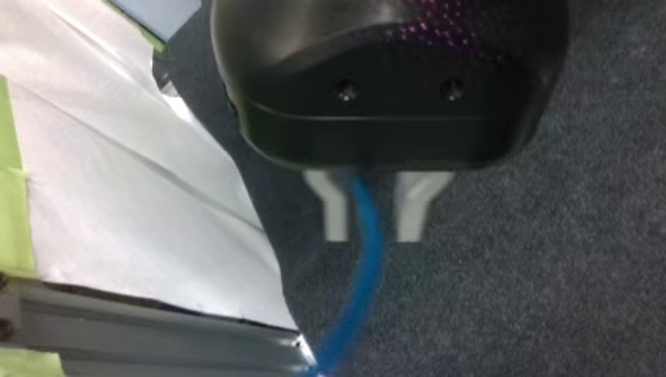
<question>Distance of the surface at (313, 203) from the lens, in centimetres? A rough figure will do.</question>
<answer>61 cm</answer>
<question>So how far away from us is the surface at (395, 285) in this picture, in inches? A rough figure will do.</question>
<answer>19 in</answer>
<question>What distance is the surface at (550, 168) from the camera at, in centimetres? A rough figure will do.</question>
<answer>45 cm</answer>
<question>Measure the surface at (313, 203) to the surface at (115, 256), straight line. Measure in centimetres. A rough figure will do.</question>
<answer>30 cm</answer>
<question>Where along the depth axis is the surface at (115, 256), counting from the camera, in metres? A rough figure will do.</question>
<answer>0.34 m</answer>
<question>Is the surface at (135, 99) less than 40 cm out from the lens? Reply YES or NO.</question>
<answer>NO</answer>
